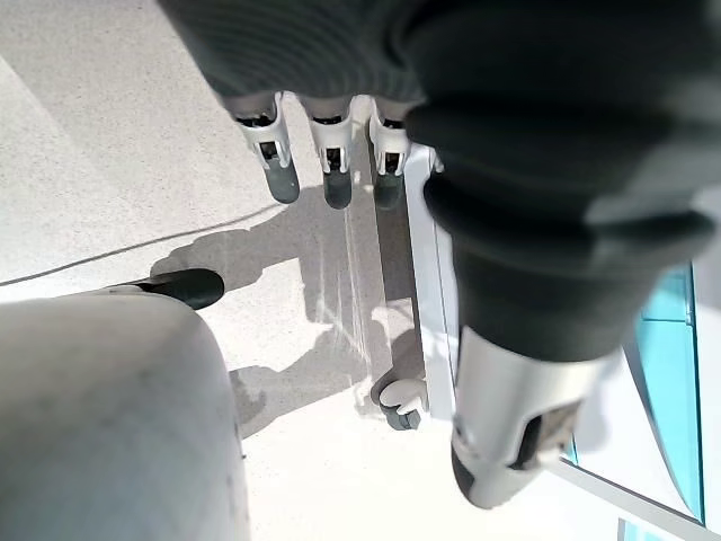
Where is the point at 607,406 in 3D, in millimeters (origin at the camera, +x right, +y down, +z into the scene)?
(276, 119, 382)

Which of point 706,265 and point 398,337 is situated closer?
point 706,265

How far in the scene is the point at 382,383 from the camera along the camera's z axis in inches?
32.60

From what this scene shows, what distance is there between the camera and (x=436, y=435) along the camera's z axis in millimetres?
896

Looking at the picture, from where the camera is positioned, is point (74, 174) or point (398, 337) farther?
point (398, 337)

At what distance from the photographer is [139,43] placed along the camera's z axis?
2.037ft

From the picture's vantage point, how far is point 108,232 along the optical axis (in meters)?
0.611

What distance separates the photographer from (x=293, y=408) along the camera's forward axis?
0.747 meters

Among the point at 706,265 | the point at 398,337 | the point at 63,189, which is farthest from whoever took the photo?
the point at 398,337

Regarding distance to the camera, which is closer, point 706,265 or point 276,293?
point 706,265

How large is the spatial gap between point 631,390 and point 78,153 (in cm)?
86.0

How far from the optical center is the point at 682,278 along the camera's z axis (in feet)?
0.999

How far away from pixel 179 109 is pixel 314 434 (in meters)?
0.705

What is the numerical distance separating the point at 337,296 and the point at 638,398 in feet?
1.796

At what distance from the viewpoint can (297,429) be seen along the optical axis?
0.752m

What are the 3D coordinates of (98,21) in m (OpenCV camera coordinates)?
(-0.442, -0.473, 0.596)

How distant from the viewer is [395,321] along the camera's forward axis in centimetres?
82.4

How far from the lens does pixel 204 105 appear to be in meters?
0.666

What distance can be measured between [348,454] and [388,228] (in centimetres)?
53.5

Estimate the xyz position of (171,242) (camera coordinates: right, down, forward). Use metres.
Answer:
(-0.346, -0.103, 0.652)

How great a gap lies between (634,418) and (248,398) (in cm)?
62.1

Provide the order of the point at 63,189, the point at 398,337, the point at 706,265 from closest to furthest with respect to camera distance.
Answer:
1. the point at 706,265
2. the point at 63,189
3. the point at 398,337

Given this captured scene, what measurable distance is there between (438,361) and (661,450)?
0.345m
